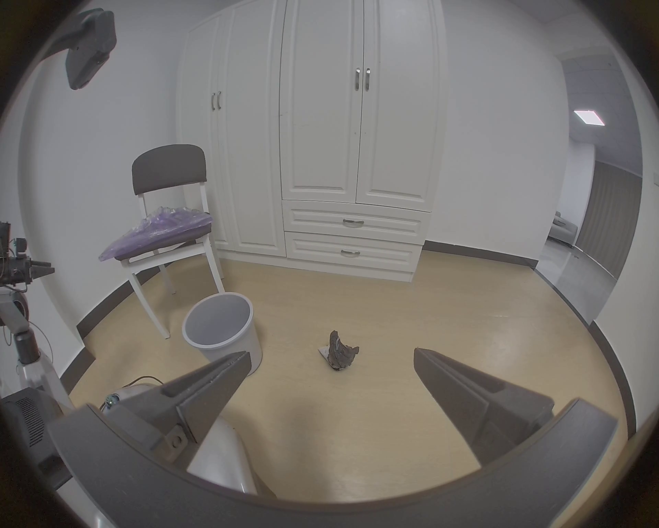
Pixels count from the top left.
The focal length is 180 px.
> Tell me how far into the scene point x=418, y=218 sits, measured from the camera. Give it in m. Return JSON.
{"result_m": 0.842}
> Tell me how far into the scene point x=232, y=121 sits, measured from the camera. Give it in m. Return JSON.
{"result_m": 0.730}
> Tell me how far into the scene point x=310, y=300 sits, measured from the camera. Give it in m. Return JSON.
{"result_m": 0.901}
> Tell me how far into the scene point x=437, y=329 sits, measured from the camera. Give it in m. Return JSON.
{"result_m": 0.735}
> Tell me how far into the scene point x=387, y=117 sits, measured from the camera. Give it in m. Return JSON.
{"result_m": 0.638}
> Tell me how far into the scene point x=377, y=402 sits, measured from the camera. Give it in m. Return JSON.
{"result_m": 0.478}
> how far away is point x=339, y=405 from the camera in this shot
Give it in m. Return JSON.
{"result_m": 0.472}
> need distance point x=377, y=402 to point x=387, y=117
Give it in m. Return JSON.
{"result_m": 1.121}
